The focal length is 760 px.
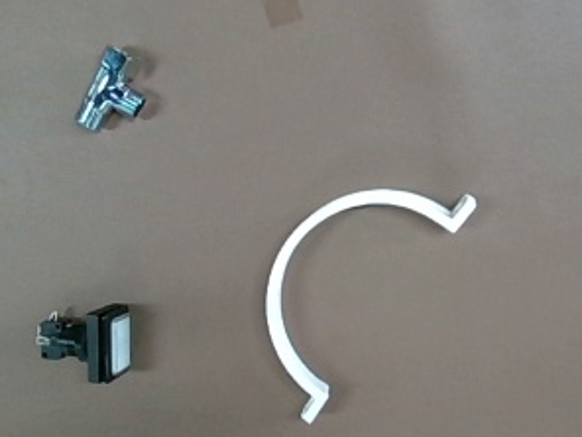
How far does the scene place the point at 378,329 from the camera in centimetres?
55.7

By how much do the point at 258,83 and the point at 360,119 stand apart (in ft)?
0.251

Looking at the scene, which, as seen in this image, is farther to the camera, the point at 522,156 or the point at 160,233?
the point at 160,233

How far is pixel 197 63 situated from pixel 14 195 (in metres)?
0.164

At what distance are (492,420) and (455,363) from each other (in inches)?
2.07

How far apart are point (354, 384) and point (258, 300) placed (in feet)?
0.312

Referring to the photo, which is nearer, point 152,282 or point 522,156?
point 522,156

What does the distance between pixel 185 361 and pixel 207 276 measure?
66mm

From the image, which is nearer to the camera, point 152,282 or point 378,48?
point 378,48

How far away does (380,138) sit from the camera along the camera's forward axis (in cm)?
54.1

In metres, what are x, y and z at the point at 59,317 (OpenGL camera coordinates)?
(-0.166, -0.072, -0.574)

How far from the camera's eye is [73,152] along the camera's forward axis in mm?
567

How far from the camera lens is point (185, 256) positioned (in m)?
0.566

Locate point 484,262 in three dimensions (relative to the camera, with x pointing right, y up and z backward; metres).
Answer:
(0.141, -0.032, -0.543)

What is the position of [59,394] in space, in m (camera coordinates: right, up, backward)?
(-0.170, -0.131, -0.589)

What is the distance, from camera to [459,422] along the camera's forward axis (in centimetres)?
55.8

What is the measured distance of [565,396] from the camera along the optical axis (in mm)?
547

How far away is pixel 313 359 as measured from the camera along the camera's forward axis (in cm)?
56.4

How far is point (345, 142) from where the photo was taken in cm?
54.4

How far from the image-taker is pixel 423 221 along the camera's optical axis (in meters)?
0.544

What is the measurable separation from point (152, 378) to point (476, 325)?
0.243 m
